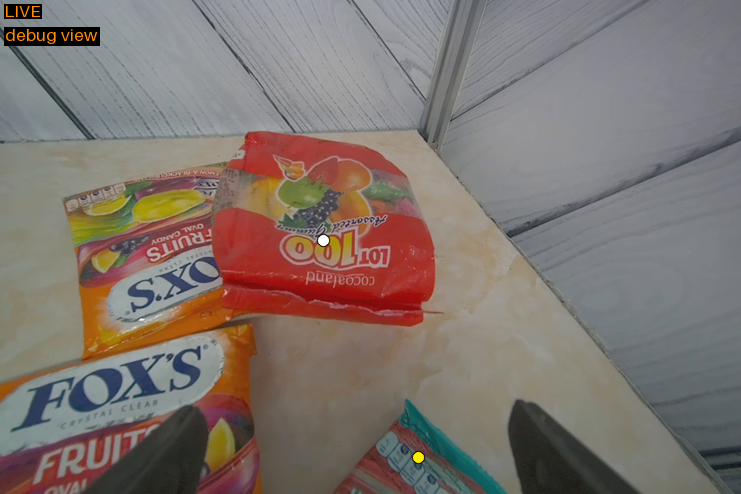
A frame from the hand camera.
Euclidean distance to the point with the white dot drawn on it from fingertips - 11 cm
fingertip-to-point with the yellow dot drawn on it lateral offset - 3 cm right
